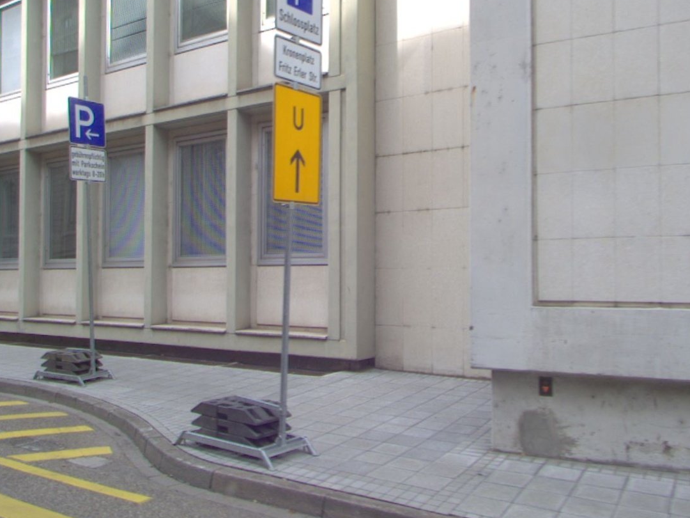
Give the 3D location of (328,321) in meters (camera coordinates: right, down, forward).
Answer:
(-0.26, 0.91, 9.52)

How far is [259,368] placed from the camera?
9575mm

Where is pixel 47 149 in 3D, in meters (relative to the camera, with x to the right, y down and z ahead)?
(-6.31, -2.23, 13.10)

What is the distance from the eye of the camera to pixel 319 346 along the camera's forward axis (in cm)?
916

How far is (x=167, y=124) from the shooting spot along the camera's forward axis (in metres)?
11.1

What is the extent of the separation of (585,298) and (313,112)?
260 centimetres

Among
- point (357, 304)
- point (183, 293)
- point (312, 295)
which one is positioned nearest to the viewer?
point (357, 304)

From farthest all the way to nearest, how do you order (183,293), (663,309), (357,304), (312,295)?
(183,293) → (312,295) → (357,304) → (663,309)

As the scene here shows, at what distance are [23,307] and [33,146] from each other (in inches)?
129

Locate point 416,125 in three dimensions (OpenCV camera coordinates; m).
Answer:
(1.02, -1.83, 9.02)

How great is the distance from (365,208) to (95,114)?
3959 mm

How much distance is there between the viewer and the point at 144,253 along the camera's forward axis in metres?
11.7

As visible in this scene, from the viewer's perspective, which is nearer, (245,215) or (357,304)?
(357,304)

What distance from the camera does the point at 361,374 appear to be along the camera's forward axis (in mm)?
8818

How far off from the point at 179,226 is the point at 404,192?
4376 millimetres

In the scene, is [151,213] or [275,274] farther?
[151,213]

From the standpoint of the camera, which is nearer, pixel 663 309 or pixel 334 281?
pixel 663 309

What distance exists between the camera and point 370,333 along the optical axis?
9.10 metres

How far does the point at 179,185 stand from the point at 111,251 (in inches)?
87.3

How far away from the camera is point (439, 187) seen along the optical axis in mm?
8831

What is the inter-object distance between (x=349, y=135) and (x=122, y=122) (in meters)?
4.97

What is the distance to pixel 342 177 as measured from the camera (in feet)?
29.7

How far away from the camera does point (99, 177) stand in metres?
8.61
